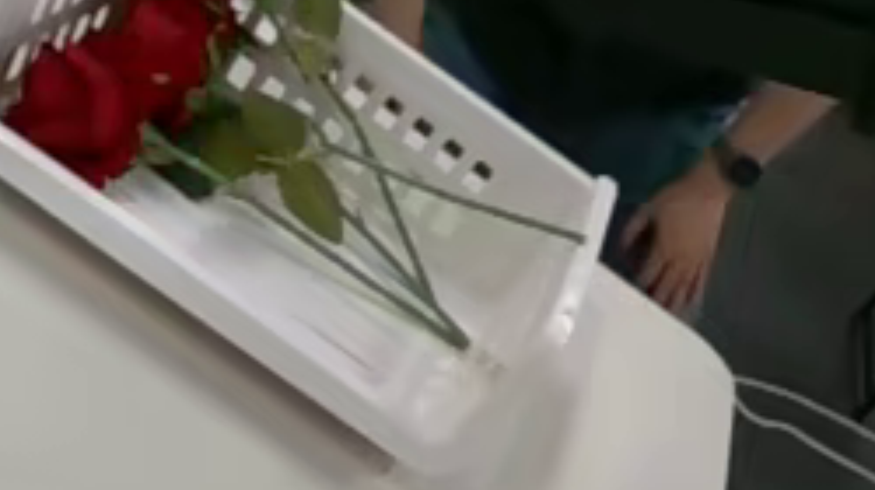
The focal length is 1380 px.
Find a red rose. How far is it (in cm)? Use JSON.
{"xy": [78, 113], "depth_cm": 74.9}
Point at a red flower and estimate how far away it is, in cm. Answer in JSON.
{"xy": [162, 50], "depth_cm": 79.1}
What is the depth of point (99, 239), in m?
0.725
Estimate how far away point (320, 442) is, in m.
0.737
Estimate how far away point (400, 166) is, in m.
0.952
